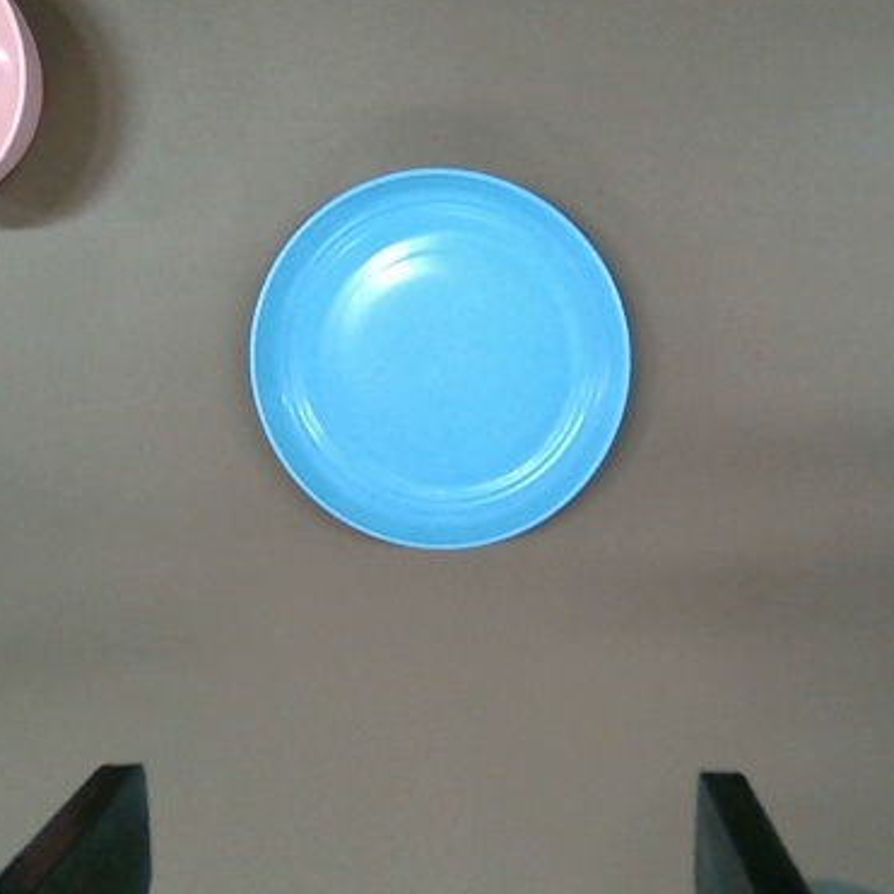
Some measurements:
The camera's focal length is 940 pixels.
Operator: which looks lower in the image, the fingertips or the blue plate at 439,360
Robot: the fingertips
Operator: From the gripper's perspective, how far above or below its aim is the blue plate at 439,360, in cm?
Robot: up by 7.0
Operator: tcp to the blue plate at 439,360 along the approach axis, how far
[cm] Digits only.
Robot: 35.0
